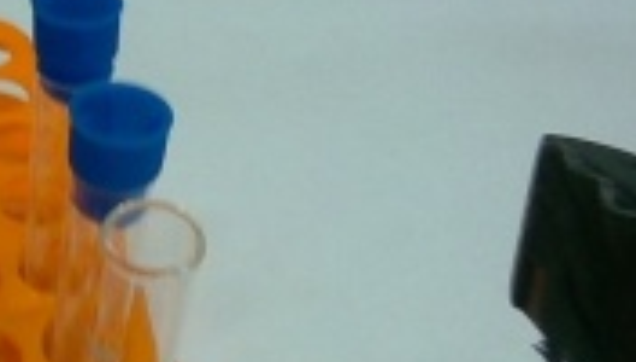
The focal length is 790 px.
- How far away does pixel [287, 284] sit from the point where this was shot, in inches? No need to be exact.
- Pixel [287, 284] sits about 10 in away.
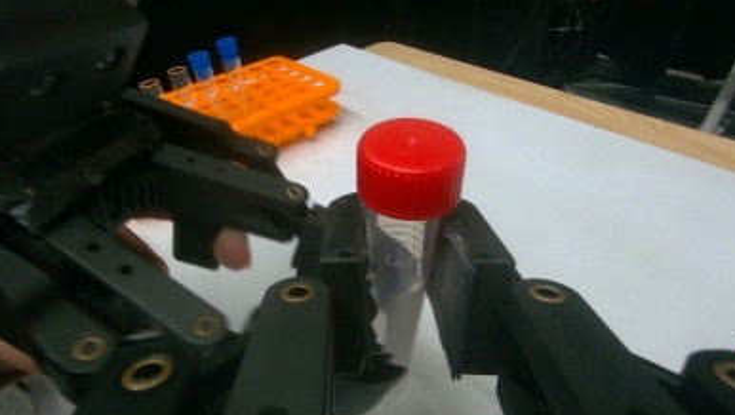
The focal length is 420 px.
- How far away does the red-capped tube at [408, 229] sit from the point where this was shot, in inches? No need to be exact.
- The red-capped tube at [408, 229] sits about 3 in away.
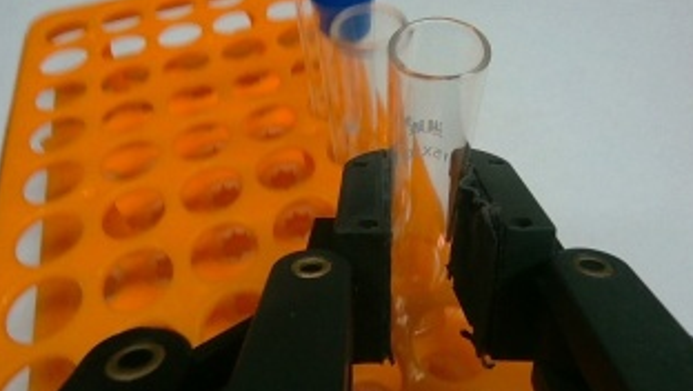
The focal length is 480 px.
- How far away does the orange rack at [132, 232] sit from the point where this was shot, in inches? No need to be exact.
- The orange rack at [132, 232] sits about 6 in away.
